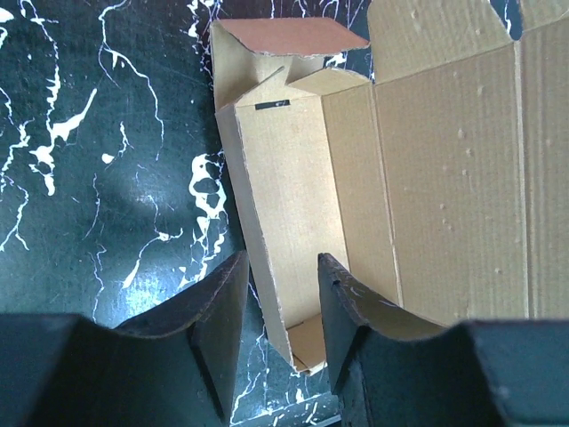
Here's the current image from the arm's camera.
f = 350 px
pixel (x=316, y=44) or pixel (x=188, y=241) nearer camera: Pixel (x=316, y=44).
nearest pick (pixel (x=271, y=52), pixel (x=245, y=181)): Pixel (x=271, y=52).
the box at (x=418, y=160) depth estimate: 22.1 centimetres.
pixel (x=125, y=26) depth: 20.0 centimetres.
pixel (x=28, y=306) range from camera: 18.9 centimetres.
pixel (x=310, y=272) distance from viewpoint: 28.4 centimetres.
